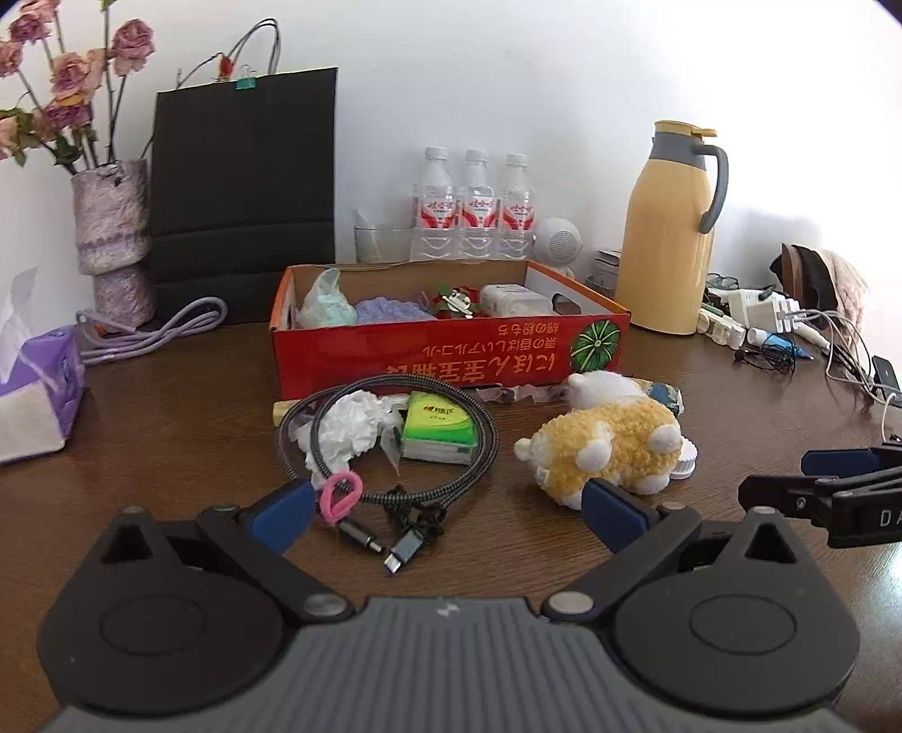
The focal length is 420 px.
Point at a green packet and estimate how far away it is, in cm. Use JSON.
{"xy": [437, 426], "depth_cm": 28.3}
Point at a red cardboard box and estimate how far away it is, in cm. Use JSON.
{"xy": [451, 353], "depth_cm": 33.8}
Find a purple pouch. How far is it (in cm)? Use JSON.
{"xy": [389, 310], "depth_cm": 50.7}
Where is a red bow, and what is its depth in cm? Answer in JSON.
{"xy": [457, 299], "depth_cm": 49.7}
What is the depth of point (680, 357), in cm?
48.0
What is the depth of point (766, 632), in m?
0.041
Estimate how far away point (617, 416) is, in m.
0.242
